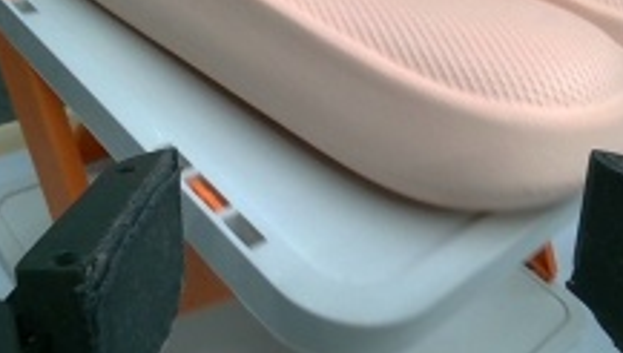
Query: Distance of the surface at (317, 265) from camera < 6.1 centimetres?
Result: No.
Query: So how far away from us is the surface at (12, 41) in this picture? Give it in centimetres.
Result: The z-distance from the camera to the surface at (12, 41) is 19 centimetres.
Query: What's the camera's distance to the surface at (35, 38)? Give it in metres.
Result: The surface at (35, 38) is at a depth of 0.17 metres.
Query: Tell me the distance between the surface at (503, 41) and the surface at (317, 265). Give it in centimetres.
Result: The real-world distance between the surface at (503, 41) and the surface at (317, 265) is approximately 6 centimetres.
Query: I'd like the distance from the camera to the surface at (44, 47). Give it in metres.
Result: From where the picture was taken, the surface at (44, 47) is about 0.17 metres away.
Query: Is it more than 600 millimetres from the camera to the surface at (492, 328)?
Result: No.
